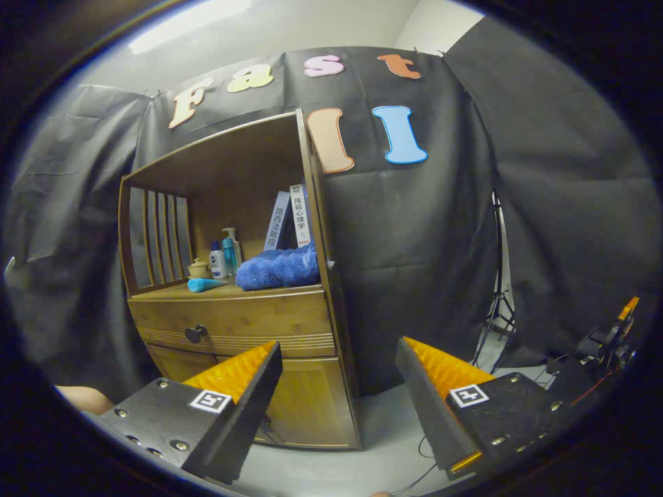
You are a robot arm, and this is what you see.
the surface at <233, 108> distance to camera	73.5 cm
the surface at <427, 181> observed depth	71.8 cm
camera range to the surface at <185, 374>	39.2 cm
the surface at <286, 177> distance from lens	74.8 cm
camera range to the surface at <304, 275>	36.4 cm
